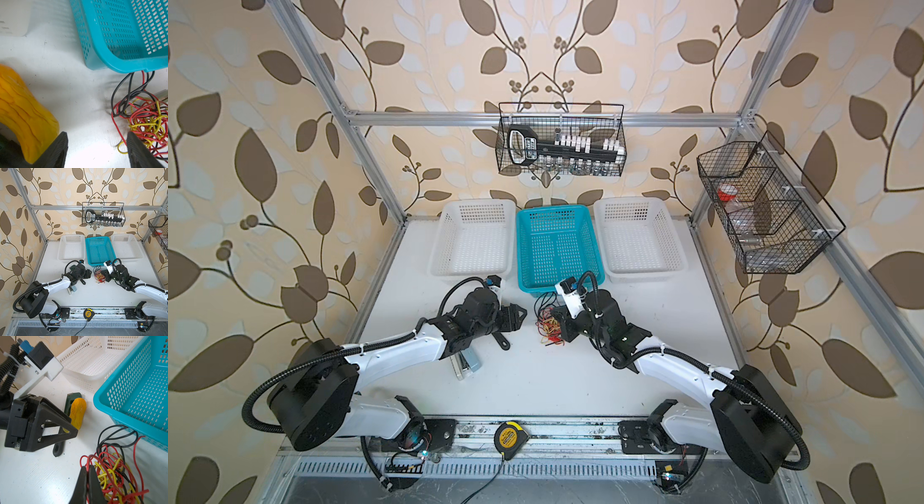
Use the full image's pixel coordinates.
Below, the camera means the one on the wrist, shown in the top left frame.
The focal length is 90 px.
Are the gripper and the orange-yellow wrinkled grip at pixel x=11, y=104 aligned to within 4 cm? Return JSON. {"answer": false}
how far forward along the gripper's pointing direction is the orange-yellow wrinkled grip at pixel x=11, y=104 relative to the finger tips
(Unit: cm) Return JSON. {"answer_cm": 1.9}
